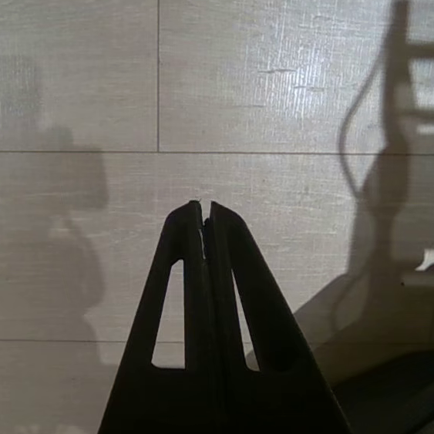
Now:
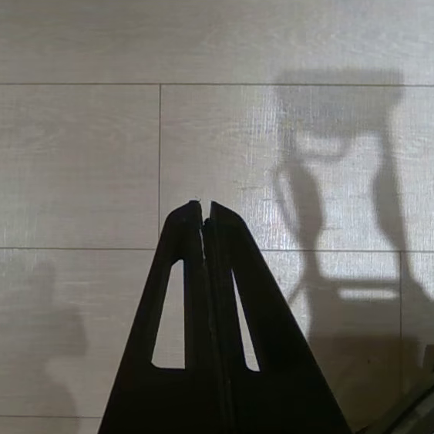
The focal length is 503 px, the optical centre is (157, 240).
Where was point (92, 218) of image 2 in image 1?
[72, 112]
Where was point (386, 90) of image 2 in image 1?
out of view
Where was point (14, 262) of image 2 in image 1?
out of view
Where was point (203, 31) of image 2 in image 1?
out of view
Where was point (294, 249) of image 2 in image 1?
[328, 152]
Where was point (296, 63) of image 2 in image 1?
out of view
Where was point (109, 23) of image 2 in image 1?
out of view
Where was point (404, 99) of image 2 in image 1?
out of view
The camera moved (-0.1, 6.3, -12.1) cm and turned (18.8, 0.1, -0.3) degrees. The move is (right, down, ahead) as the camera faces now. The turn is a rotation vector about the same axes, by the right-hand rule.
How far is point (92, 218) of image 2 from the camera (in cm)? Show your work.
In image 1: (72, 112)
Lens distortion: small
With the camera's turn undone = (72, 112) rotated by (-18.8, -0.1, 0.3) degrees = (74, 279)
Shift in y = 279 - 218 = 61 px
Pixels from centre = 279 - 240 = 39 px
Depth = (focal length * move down - pixels from centre * move ahead) / shift = (503 * 6.3 - 39 * (-12.1)) / 61 = (3168.9 - (-471.9)) / 61 = 3640.8 / 61 = 59.7 cm
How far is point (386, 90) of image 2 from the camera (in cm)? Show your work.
In image 1: out of view, so can't triangulate
Depth by eye ≈ 58.8 cm
